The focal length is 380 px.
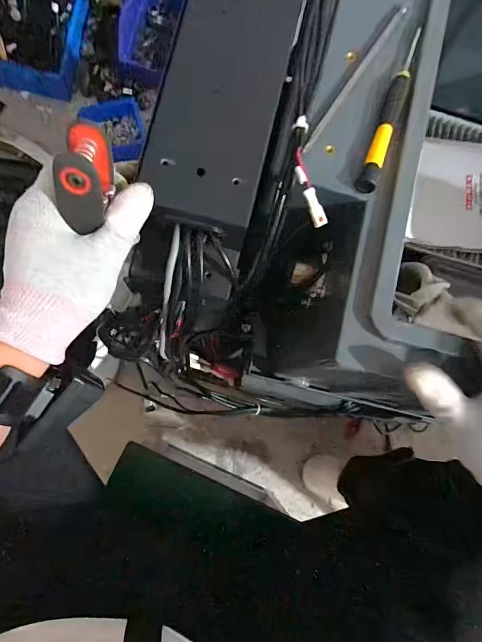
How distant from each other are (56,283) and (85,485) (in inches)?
12.30

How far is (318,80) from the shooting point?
0.299m

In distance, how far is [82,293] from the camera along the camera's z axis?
0.746 ft

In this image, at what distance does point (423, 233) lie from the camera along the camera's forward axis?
486mm

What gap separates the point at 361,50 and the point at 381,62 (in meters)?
0.018

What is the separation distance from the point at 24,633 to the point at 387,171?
46.8cm

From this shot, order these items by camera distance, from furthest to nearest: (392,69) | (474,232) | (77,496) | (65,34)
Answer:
(65,34) > (474,232) > (77,496) > (392,69)

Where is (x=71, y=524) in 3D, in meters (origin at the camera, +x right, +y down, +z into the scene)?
(-0.195, 0.235, 0.402)

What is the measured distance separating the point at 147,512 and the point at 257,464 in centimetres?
40.7

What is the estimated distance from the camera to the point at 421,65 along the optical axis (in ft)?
0.999

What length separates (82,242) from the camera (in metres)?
0.233

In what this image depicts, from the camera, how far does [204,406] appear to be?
74.8cm

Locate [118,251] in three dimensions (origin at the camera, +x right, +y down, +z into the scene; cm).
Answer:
(-7.9, -4.3, 24.1)

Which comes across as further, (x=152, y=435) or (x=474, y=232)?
(x=152, y=435)

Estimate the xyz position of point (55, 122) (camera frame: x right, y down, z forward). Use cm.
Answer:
(-42.1, -44.2, 87.8)

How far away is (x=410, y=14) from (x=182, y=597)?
0.599 m

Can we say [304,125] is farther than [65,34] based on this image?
No

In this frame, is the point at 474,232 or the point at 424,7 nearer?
the point at 424,7

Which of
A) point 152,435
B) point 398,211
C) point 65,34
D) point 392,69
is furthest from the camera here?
point 65,34

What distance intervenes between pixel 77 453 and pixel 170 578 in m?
0.187

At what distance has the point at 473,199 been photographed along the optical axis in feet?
1.555

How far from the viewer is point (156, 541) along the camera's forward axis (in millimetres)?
436

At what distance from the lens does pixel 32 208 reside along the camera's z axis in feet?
0.740
